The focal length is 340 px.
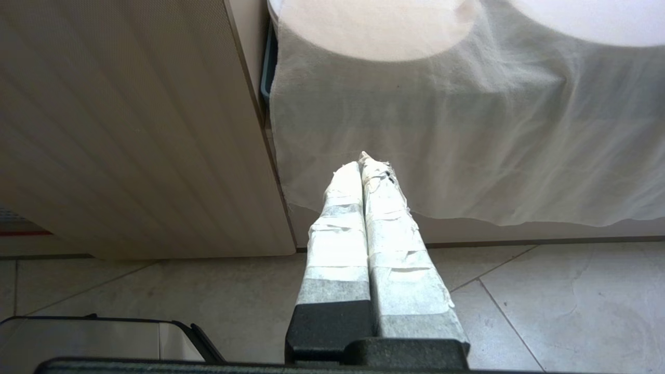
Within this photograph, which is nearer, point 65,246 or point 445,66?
point 445,66

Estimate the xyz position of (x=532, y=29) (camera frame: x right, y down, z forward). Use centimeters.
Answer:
(21.6, -17.4, 35.6)

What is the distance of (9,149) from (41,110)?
0.330 feet

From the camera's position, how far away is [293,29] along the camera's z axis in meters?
0.343

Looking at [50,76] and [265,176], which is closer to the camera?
[50,76]

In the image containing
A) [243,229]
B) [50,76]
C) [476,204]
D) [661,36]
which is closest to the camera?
[50,76]

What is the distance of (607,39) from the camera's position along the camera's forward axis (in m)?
0.335

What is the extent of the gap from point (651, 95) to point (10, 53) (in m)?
0.619

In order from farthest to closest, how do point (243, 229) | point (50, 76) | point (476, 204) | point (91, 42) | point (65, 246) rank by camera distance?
point (65, 246)
point (243, 229)
point (476, 204)
point (50, 76)
point (91, 42)

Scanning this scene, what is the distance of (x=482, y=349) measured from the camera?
2.050ft

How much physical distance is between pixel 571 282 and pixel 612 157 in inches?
14.61

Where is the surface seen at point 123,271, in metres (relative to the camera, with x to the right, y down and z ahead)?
(-0.461, 0.180, 0.726)

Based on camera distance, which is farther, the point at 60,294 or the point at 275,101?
the point at 60,294

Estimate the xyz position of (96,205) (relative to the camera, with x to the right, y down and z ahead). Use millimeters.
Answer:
(-356, 24, 496)

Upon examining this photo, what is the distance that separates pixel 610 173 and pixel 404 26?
1.177ft

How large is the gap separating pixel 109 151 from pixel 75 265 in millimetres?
514

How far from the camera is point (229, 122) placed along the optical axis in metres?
0.350

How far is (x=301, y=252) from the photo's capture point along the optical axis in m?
0.727

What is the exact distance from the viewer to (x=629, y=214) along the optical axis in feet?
1.782

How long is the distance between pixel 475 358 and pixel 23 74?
2.522 feet

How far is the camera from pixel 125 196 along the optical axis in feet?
1.558

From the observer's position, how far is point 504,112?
1.189 feet

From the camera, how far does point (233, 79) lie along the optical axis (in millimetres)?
303
